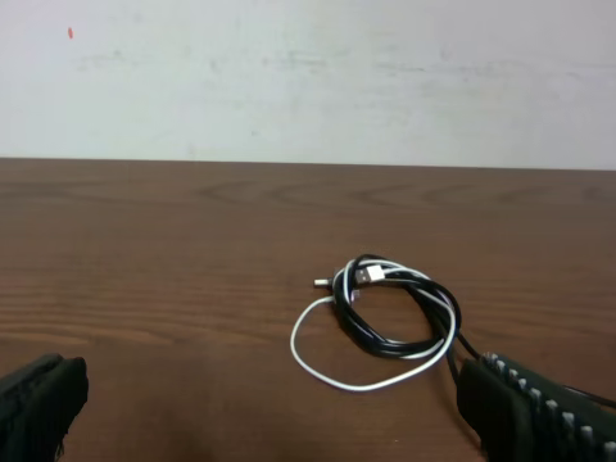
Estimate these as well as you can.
What depth would a depth sensor at the camera report for the surface at (392, 127), in millimetres? Roughly is fine. Tell me briefly.

It's roughly 620 mm from the lens.

Which has more distance from the camera: the surface at (105, 442) or the surface at (163, 312)? Tell me briefly.

the surface at (163, 312)

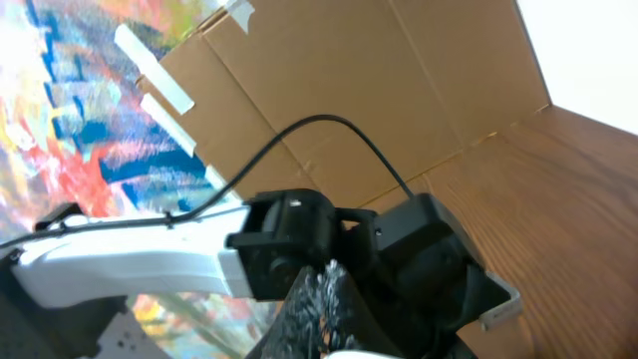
What depth would a depth sensor at the camera report for the surface at (272, 70), in millimetres? Roughly is fine. Tell me briefly.

It's roughly 754 mm from the lens.

Which has more distance from the camera: the surface at (39, 146) or the surface at (61, 288)? Tell me briefly.

the surface at (39, 146)

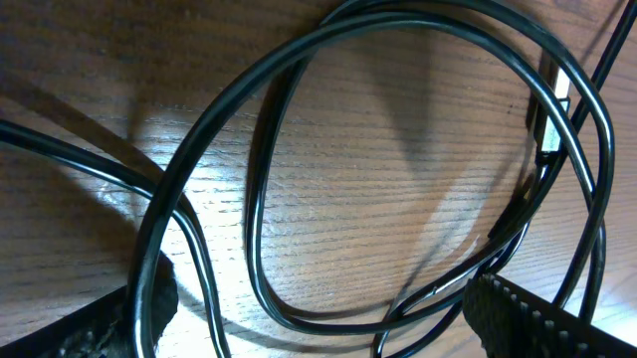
What depth would a depth sensor at the camera report for the surface at (14, 291), in millimetres? Roughly is fine. Tell me briefly.

It's roughly 79 mm from the lens.

Which has more distance from the camera: the surface at (530, 230) or the surface at (262, 113)? Tell me briefly.

the surface at (530, 230)

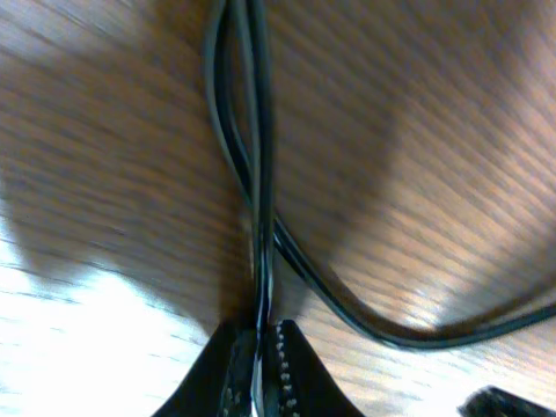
What depth would a depth sensor at the camera report for the surface at (480, 30), in millimetres? Roughly is fine. Tell me briefly.

It's roughly 74 mm from the lens.

